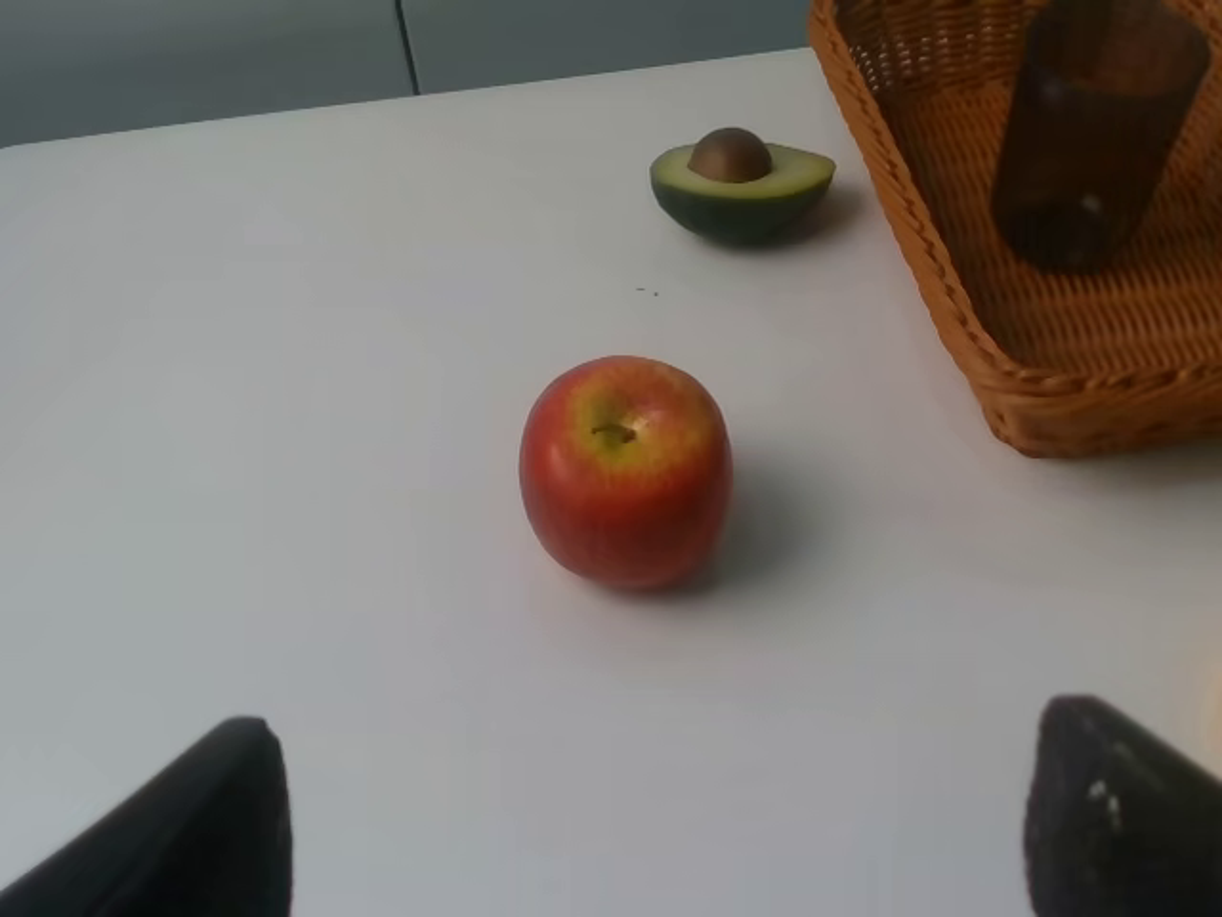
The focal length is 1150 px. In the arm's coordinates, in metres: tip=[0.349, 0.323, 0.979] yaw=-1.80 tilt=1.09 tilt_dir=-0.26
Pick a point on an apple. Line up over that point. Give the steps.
Apple: pixel (627, 470)
Spot straight below the gripper: below the picture
Error right in the picture ≈ 0.010 m
Error up in the picture ≈ 0.191 m
Picture right, in the arm's axes = (cos(yaw), sin(yaw)) = (cos(-1.80), sin(-1.80)) = (-0.227, -0.974)
Picture up, in the arm's axes = (-sin(yaw), cos(yaw)) = (0.974, -0.227)
Move = error right × picture right + error up × picture up = 0.010 × (-0.227, -0.974) + 0.191 × (0.974, -0.227) = (0.184, -0.053) m
New position = tip + move = (0.349, 0.323) + (0.184, -0.053) = (0.533, 0.270) m
Distance to move = √(0.184² + (-0.053)²) = 0.191 m
Lined up already (within 0.02 m)? 0.191 ≥ 0.02, so no
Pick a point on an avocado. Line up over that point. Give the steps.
Avocado: pixel (743, 186)
Spot straight below the gripper: below the picture
Error right in the picture ≈ 0.066 m
Error up in the picture ≈ 0.377 m
Picture right, in the arm's axes = (cos(yaw), sin(yaw)) = (cos(-1.80), sin(-1.80)) = (-0.227, -0.974)
Picture up, in the arm's axes = (-sin(yaw), cos(yaw)) = (0.974, -0.227)
Move = error right × picture right + error up × picture up = 0.066 × (-0.227, -0.974) + 0.377 × (0.974, -0.227) = (0.352, -0.150) m
New position = tip + move = (0.349, 0.323) + (0.352, -0.150) = (0.701, 0.173) m
Distance to move = √(0.352² + (-0.150)²) = 0.383 m
Lined up already (within 0.02 m)? 0.383 ≥ 0.02, so no
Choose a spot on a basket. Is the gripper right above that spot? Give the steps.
Basket: pixel (955, 285)
Spot straight below the gripper: below the picture
Error right in the picture ≈ 0.133 m
Error up in the picture ≈ 0.273 m
Picture right, in the arm's axes = (cos(yaw), sin(yaw)) = (cos(-1.80), sin(-1.80)) = (-0.227, -0.974)
Picture up, in the arm's axes = (-sin(yaw), cos(yaw)) = (0.974, -0.227)
Move = error right × picture right + error up × picture up = 0.133 × (-0.227, -0.974) + 0.273 × (0.974, -0.227) = (0.236, -0.192) m
New position = tip + move = (0.349, 0.323) + (0.236, -0.192) = (0.585, 0.131) m
Distance to move = √(0.236² + (-0.192)²) = 0.304 m
Lined up (within 0.02 m)? 0.304 ≥ 0.02, so no
